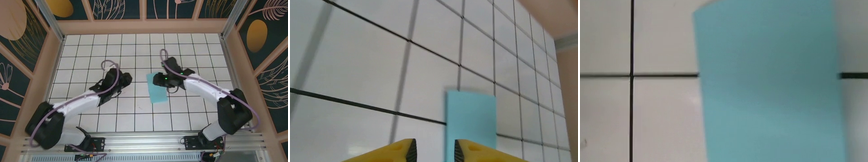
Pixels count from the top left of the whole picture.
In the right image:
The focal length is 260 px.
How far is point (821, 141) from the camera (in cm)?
16.6
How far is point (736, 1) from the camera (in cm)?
18.6
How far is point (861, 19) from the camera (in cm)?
15.3
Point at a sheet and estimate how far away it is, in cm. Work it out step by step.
Location: (775, 99)
Edge pixels: (705, 124), (842, 110)
Size in pixels = √((842 − 705)² + (124 − 110)²) = 138 px
Real size ≈ 9.7 cm
Distance = focal length × real size ÷ size in pixels = 260 × 9.7 ÷ 138 = 18.3 cm
